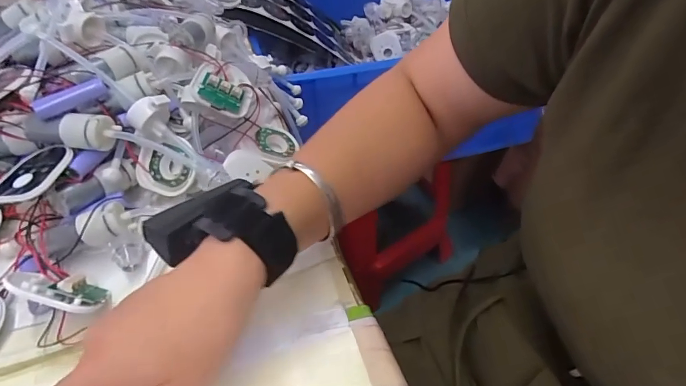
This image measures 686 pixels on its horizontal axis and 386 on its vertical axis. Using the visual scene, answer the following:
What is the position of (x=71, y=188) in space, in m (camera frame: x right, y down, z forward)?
(-0.204, -0.004, 0.322)

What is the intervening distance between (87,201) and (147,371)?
0.19 meters

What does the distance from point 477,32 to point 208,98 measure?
0.713ft

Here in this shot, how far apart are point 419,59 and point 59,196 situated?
282 millimetres

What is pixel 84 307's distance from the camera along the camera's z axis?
0.885ft

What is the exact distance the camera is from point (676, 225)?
0.588 feet

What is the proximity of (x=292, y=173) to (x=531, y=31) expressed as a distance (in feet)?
0.53

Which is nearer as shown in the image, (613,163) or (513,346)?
(613,163)

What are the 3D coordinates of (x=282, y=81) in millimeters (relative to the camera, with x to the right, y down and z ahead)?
(-80, -148, 555)

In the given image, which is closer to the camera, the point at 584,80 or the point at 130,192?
the point at 584,80

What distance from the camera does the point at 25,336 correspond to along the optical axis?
0.939 ft

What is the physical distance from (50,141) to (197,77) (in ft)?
0.39

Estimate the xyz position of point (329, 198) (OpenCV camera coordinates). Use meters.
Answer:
(-0.008, 0.003, 0.260)

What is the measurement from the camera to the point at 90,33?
14.63 inches

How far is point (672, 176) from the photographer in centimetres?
17.8

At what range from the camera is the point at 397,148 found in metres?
0.28

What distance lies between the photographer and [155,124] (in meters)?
0.33

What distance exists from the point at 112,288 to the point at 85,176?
88 millimetres

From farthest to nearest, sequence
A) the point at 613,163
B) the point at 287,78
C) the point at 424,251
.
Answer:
the point at 424,251
the point at 287,78
the point at 613,163

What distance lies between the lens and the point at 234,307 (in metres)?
0.22

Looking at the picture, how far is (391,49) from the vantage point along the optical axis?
0.72m

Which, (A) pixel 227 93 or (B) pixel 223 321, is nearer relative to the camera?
(B) pixel 223 321

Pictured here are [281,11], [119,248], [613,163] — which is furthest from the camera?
[281,11]
